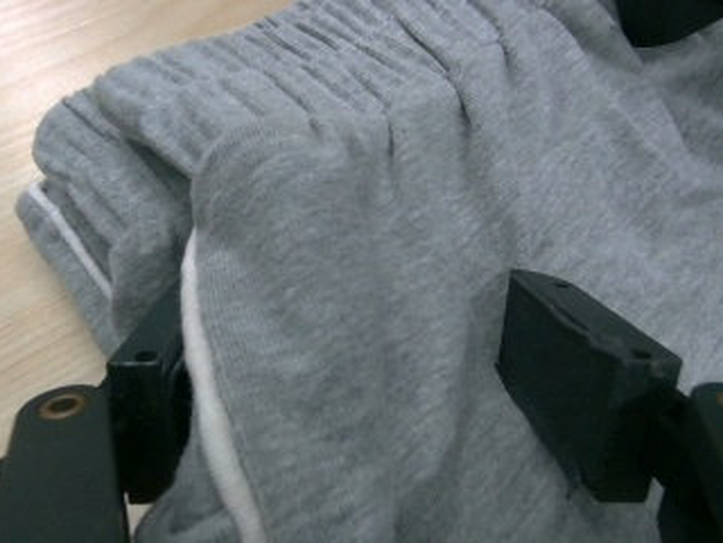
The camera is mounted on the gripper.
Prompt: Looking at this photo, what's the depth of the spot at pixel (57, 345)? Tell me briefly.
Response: Around 10.8cm.

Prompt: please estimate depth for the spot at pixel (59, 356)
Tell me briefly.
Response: Maybe 10.6cm.

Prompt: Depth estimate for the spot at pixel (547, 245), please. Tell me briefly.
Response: Estimated at 9.5cm.

